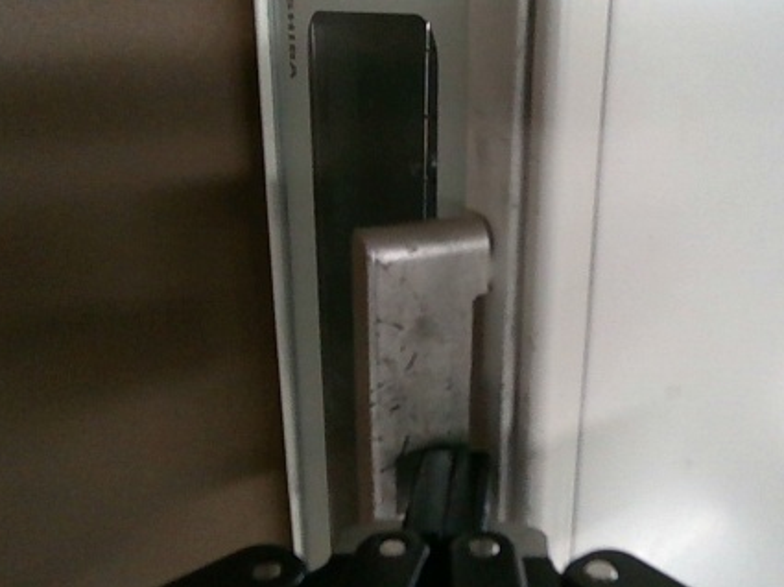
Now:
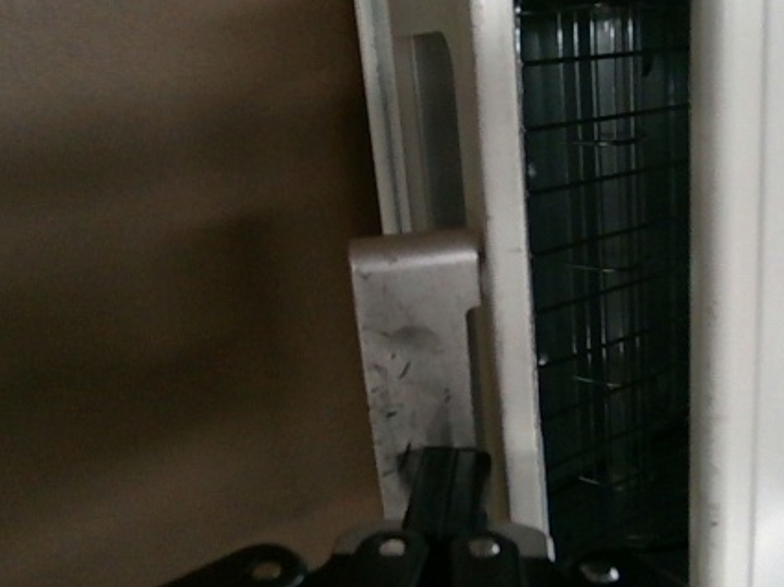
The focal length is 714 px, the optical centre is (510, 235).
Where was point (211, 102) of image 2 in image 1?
[89, 56]
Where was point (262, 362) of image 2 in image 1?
[132, 336]
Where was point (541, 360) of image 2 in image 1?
hidden
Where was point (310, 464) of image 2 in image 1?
[179, 445]
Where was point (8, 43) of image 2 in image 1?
out of view
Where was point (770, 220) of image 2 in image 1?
[604, 250]
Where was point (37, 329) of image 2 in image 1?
out of view
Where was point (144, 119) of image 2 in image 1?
[10, 66]
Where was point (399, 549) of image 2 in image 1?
on the gripper
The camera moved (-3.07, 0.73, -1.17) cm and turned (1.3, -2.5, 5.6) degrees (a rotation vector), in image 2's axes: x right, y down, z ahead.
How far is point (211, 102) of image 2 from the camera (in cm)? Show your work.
In image 1: (89, 56)
Lens distortion: small
Corrected for the turn = (89, 56) rotated by (-1.3, 2.5, -5.6) degrees = (118, 116)
Shift in x = 118 - 211 = -93 px
Pixels from centre = 118 - 510 = -392 px
Depth = (focal length * move right - pixels from centre * move ahead) / shift = (714 * (-3.07) - (-392) * (-1.17)) / (-93) = (-2191.98 - 458.64) / (-93) = -2650.62 / (-93) = 28.5 cm
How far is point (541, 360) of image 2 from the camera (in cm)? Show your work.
In image 1: hidden, so can't triangulate
Estimated depth: about 35.5 cm
